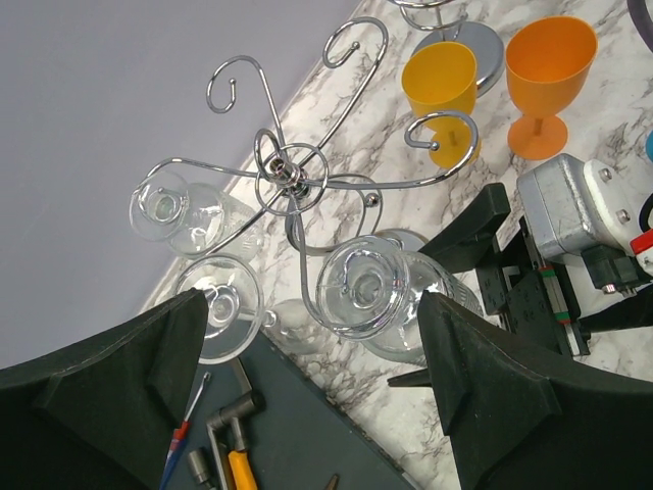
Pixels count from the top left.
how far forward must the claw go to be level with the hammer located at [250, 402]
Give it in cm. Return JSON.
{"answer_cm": 9.9}
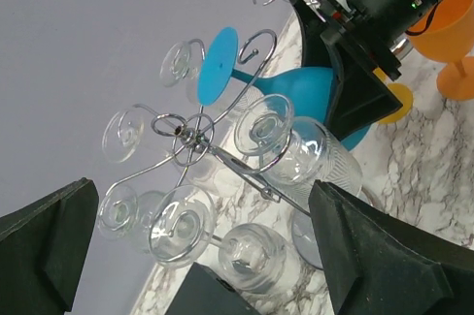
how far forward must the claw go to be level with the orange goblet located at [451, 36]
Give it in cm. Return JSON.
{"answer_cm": 29.5}
